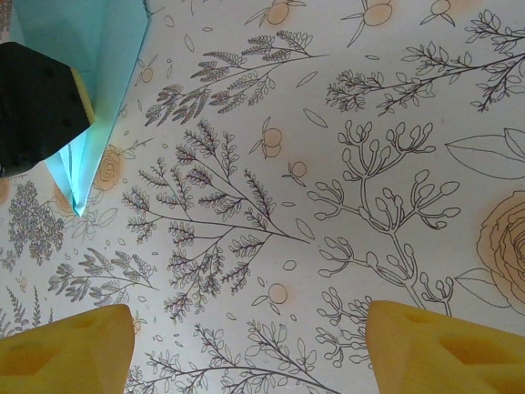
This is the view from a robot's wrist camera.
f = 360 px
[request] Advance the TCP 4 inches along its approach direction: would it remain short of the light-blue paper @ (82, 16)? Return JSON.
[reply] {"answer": true}
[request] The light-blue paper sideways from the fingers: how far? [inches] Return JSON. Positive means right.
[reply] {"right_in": -4.6}
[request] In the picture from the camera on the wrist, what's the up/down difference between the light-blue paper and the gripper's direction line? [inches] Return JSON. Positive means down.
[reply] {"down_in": -2.9}
